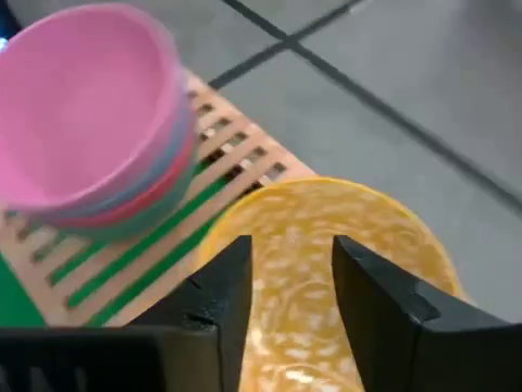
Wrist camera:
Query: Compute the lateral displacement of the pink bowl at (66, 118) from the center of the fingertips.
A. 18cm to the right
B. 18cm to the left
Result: B. 18cm to the left
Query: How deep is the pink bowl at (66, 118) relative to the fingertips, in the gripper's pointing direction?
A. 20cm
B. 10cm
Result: A. 20cm
